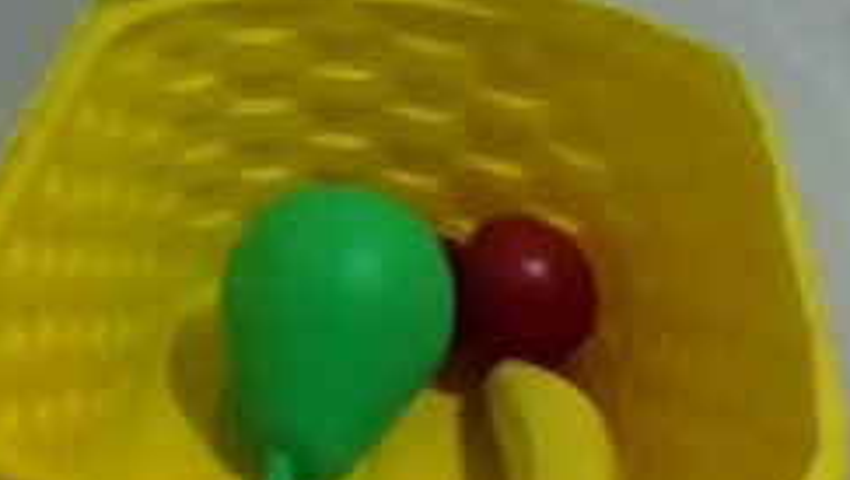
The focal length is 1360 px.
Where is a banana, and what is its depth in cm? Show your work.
Pixel: (540, 471)
Opposite edges: (502, 466), (614, 458)
Span in pixels = √((614 − 502)² + (466 − 458)²) = 112 px
Actual span ≈ 3.0 cm
Depth = focal length × actual span ÷ span in pixels = 1360 × 3.0 ÷ 112 = 36.4 cm
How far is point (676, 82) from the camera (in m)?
0.362
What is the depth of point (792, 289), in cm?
29.1
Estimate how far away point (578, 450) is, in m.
0.350
